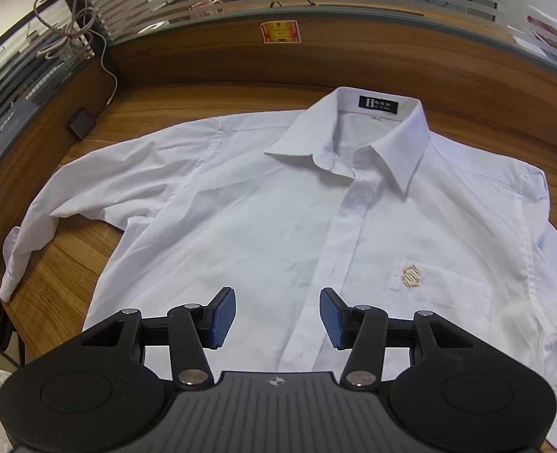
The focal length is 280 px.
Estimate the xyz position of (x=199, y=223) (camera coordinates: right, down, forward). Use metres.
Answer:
(-0.095, -0.004, 0.334)

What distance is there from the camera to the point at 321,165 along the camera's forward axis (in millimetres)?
326

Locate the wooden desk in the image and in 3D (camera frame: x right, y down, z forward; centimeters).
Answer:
[66,259], at (-33.8, 5.2, 36.7)

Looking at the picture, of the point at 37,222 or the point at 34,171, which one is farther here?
the point at 34,171

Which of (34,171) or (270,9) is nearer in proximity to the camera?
(270,9)

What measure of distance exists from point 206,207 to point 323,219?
140mm

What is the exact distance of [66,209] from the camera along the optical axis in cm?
36.7

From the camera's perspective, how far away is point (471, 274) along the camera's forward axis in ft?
0.792

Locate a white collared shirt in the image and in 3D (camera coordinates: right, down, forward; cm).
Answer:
(269,206), at (-1.0, -2.2, 32.7)

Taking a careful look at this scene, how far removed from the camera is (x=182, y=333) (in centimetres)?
7.3

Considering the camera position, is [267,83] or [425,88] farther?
[267,83]

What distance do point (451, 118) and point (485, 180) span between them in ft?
0.430

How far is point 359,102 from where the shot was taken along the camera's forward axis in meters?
0.380

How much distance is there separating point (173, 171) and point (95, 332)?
1.079ft

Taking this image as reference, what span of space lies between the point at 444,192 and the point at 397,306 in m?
0.142

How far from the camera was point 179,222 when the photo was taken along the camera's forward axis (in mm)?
331

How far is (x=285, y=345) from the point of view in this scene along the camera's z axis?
25.2 cm

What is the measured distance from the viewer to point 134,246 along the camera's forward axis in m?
0.319

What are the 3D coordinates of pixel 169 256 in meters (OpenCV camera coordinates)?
(-0.128, 0.035, 0.320)
